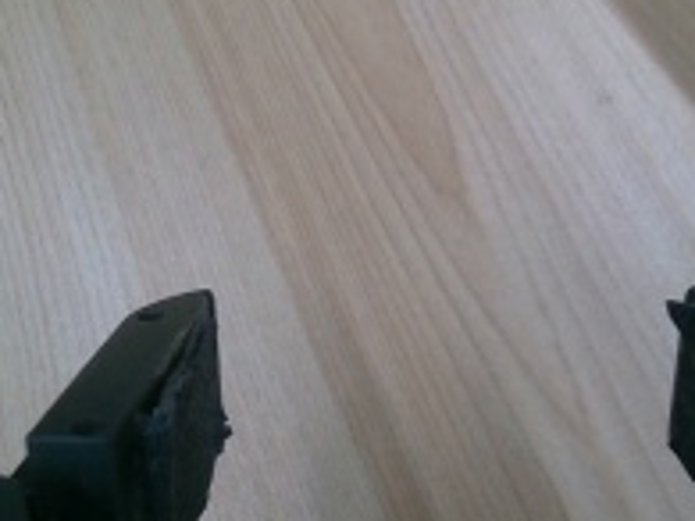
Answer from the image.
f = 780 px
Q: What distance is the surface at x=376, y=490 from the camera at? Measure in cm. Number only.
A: 13.6
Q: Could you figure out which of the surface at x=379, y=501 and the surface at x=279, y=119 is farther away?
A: surface at x=279, y=119
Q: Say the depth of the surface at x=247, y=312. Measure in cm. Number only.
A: 15.4
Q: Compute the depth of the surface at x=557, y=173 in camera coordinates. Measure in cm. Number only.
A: 15.8
